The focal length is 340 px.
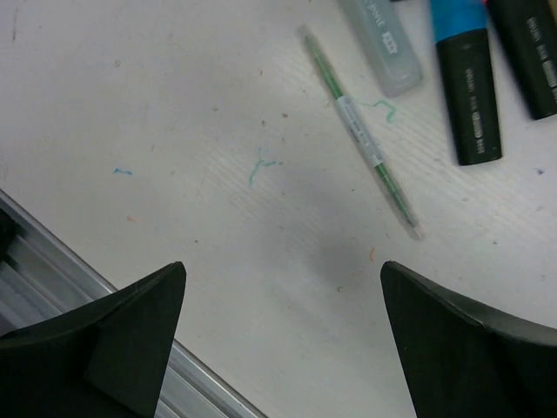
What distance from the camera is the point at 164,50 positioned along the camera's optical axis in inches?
9.58

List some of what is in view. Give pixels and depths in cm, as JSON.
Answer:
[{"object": "thin green stick", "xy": [361, 134], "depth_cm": 21.4}, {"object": "blue cap", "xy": [459, 19], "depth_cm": 18.6}, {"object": "pale barrel", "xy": [383, 39], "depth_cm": 19.7}, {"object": "metal rail", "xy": [52, 271], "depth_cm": 28.1}]

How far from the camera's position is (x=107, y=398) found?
0.084 meters

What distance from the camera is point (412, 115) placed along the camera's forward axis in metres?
0.212

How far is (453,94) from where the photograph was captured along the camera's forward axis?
194mm

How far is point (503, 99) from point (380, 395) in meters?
0.206

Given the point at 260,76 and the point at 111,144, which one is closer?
the point at 260,76

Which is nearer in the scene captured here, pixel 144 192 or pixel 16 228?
pixel 144 192

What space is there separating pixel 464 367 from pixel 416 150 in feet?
0.515

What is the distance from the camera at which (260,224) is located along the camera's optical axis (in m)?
0.241

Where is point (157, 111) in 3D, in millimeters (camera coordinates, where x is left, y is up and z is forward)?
(94, 75, 250)

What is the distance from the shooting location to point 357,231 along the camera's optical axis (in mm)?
227

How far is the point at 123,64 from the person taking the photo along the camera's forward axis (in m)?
0.252

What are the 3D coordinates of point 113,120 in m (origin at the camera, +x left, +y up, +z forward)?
(0.131, 0.071, 0.259)

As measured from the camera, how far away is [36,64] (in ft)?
0.882

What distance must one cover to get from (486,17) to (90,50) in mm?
269

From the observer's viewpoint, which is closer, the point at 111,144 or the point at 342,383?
the point at 342,383

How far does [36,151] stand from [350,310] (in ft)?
0.913
